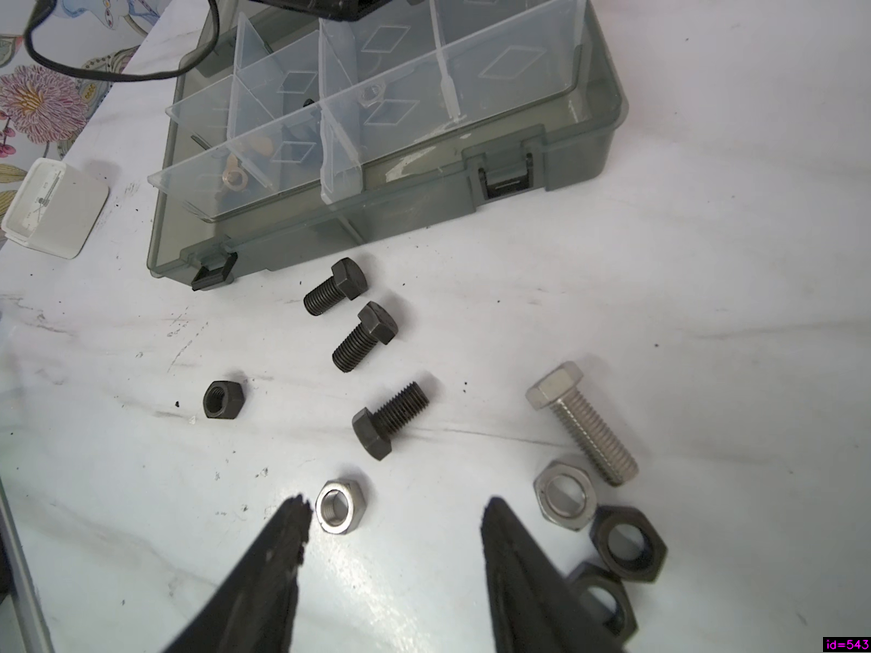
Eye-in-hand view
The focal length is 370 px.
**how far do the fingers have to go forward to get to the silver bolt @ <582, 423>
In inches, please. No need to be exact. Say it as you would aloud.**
two inches

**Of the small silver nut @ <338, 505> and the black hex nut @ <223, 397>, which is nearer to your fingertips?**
the small silver nut

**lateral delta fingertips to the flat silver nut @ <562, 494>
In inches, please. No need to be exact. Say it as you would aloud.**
right: three inches

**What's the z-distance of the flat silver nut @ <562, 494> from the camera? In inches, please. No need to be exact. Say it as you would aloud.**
seven inches

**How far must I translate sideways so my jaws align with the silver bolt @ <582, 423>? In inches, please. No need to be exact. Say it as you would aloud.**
right: three inches

